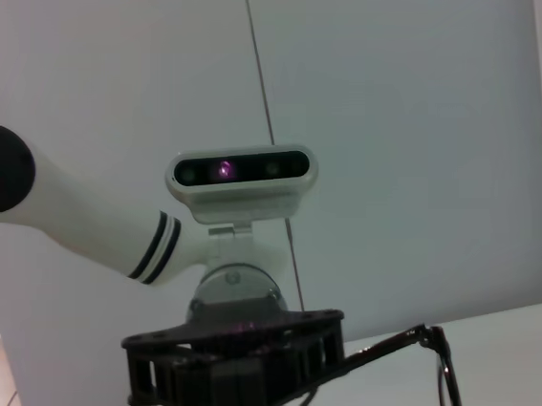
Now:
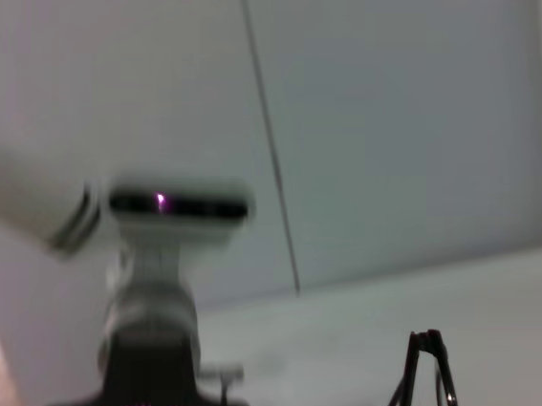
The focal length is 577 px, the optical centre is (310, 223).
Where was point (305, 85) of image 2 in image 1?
[317, 133]
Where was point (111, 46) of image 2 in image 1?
[137, 98]
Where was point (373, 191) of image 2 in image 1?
[382, 233]
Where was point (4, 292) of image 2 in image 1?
[29, 328]
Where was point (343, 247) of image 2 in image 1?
[353, 287]
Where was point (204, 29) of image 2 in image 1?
[223, 82]
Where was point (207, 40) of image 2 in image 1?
[226, 92]
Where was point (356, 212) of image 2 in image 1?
[365, 253]
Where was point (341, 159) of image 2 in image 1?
[352, 202]
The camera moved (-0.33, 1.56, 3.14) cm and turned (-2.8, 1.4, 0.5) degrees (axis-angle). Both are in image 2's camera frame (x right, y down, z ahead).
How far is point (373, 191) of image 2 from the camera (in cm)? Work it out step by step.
In image 1: (382, 233)
Lens distortion: small
Corrected for the turn = (382, 233) rotated by (2.8, -1.4, -0.5) degrees = (368, 204)
Disparity in y = 204 − 191 = 13 px
Pixels from centre = 204 − 223 = -19 px
Depth = (focal length × move down − pixels from centre × move ahead) ÷ disparity = (577 × 1.56 − (-19) × 3.14) ÷ 13 = (900.12 − (-59.66)) ÷ 13 = 959.78 ÷ 13 = 73.8 cm
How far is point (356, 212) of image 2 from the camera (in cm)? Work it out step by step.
In image 1: (365, 253)
Lens distortion: small
Corrected for the turn = (365, 253) rotated by (2.8, -1.4, -0.5) degrees = (351, 224)
Disparity in y = 224 − 212 = 12 px
Pixels from centre = 224 − 223 = 1 px
Depth = (focal length × move down − pixels from centre × move ahead) ÷ disparity = (577 × 1.56 − 1 × 3.14) ÷ 12 = (900.12 − 3.14) ÷ 12 = 896.98 ÷ 12 = 74.7 cm
